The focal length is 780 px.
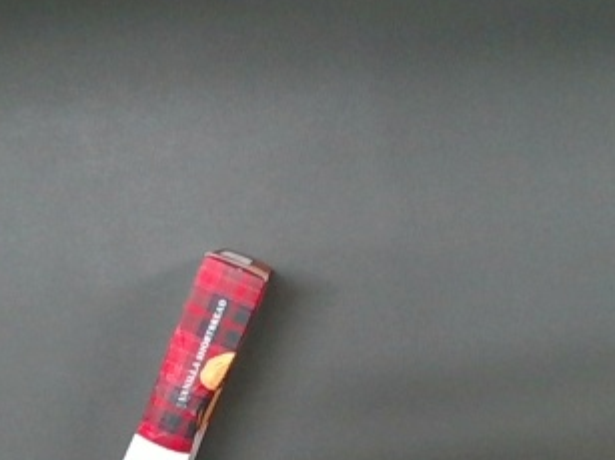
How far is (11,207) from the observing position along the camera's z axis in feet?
1.790

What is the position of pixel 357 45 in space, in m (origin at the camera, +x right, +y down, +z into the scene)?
(0.033, -0.126, 0.554)

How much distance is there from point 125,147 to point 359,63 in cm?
17.3

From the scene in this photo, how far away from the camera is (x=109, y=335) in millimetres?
550

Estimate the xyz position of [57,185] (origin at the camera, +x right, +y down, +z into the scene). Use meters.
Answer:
(-0.178, -0.032, 0.547)

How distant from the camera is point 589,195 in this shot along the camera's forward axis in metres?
0.562

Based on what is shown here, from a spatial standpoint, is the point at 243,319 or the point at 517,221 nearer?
the point at 243,319

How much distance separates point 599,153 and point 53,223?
386mm

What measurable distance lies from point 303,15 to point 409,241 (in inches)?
6.78

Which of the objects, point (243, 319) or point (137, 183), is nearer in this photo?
point (243, 319)

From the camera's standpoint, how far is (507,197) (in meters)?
0.559

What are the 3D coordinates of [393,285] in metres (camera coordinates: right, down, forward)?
(0.060, 0.040, 0.556)

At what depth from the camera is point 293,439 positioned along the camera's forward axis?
1.817 feet

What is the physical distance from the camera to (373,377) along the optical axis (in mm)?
556

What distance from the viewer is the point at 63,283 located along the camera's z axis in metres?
0.547

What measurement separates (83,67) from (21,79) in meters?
0.045

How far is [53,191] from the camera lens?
21.53 inches

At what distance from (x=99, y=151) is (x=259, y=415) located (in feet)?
0.724

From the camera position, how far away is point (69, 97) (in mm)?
547

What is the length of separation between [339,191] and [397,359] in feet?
0.416

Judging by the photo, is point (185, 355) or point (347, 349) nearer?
point (185, 355)
